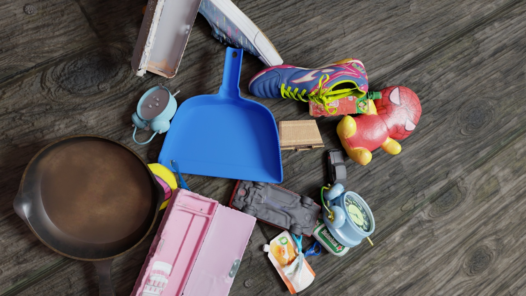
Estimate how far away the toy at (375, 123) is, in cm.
86.1
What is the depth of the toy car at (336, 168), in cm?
85.5
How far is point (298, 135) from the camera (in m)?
0.776
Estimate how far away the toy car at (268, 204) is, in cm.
78.9
